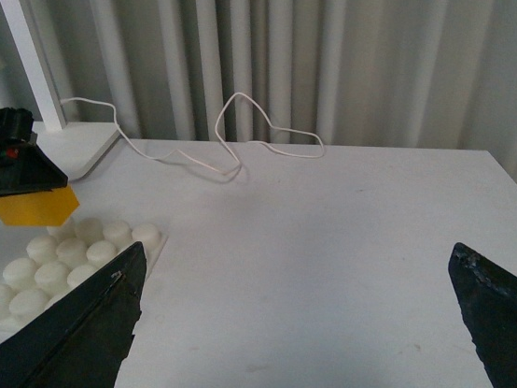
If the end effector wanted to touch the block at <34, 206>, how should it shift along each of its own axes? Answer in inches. Left: 7.5 inches; down: 4.2 inches; forward: 6.6 inches
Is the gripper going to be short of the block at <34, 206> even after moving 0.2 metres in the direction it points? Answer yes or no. No
